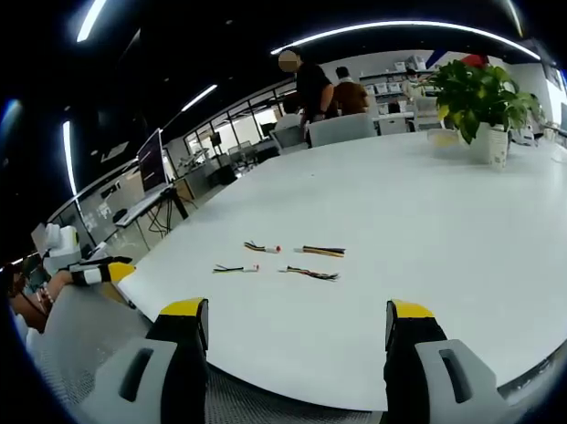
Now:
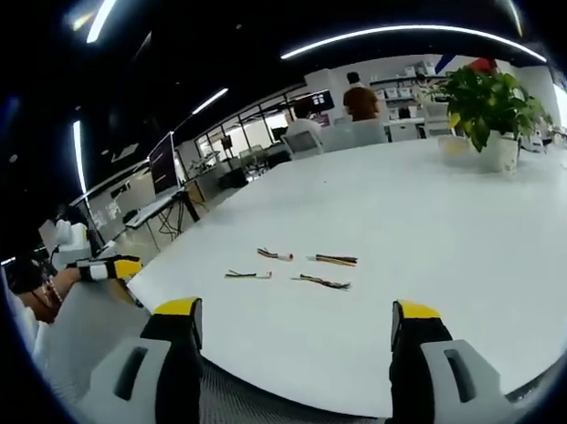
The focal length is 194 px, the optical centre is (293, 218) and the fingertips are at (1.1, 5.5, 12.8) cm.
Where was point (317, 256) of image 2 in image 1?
[304, 247]
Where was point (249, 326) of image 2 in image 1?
[238, 321]
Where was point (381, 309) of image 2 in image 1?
[370, 301]
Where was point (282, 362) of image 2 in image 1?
[272, 356]
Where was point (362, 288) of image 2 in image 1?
[350, 279]
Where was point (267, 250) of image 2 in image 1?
[254, 243]
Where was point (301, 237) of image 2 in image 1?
[289, 230]
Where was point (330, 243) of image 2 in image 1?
[317, 235]
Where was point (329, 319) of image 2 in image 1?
[317, 311]
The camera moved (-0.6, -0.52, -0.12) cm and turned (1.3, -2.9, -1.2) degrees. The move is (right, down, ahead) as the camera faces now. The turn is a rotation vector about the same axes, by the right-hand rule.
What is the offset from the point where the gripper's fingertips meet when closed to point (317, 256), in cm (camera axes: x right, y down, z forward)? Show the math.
Match in image 1: (304, 247)
Lens distortion: small
With the camera's turn undone = (304, 247) rotated by (-1.3, 2.9, 1.2) degrees = (313, 252)
Shift in x = 313 - 317 = -4 px, too small to triangulate
Estimated depth ≈ 31.0 cm
Right of the camera = (x - centre x) * depth / focal length = (317 - 293) * 31.0 / 194 = 3.8 cm
Down from the camera = (y - centre y) * depth / focal length = (256 - 218) * 31.0 / 194 = 6.1 cm
From the fingertips = (right, down, depth) - fingertips = (3.8, 6.1, 31.0) - (1.1, 5.5, 12.8) = (2.7, 0.6, 18.2) cm
Between the fingers? no
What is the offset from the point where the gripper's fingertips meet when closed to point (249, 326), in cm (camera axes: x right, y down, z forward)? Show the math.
Match in image 1: (238, 321)
Lens distortion: too large to triangulate
Estimated depth ≈ 22.1 cm
Right of the camera ≈ -5.7 cm
Down from the camera ≈ 14.3 cm
From the fingertips = (right, down, depth) - fingertips = (-5.7, 14.3, 22.1) - (1.1, 5.5, 12.8) = (-6.8, 8.8, 9.3) cm
Between the fingers? no
